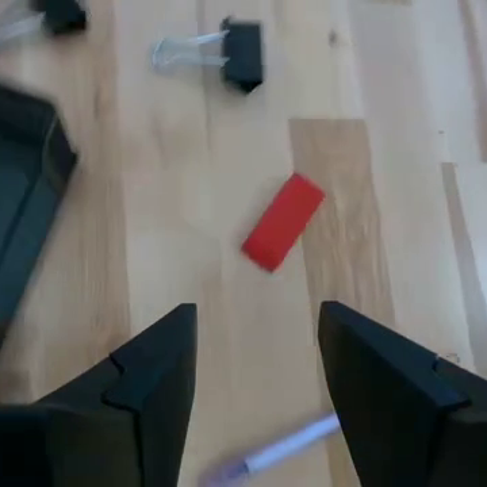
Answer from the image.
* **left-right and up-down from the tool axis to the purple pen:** Right by 1.2 centimetres, down by 10.0 centimetres
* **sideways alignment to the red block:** Right by 1.2 centimetres
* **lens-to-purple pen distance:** 19.5 centimetres
